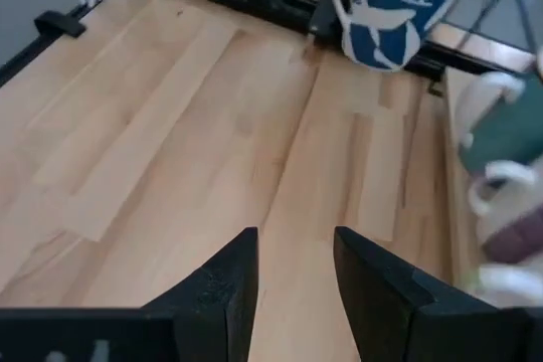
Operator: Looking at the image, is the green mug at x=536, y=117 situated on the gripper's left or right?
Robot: Right.
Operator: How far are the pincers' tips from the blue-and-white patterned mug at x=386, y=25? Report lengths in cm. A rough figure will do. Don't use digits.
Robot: Twenty-three centimetres.
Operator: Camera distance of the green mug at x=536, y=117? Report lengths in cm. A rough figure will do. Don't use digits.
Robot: Twenty-eight centimetres.
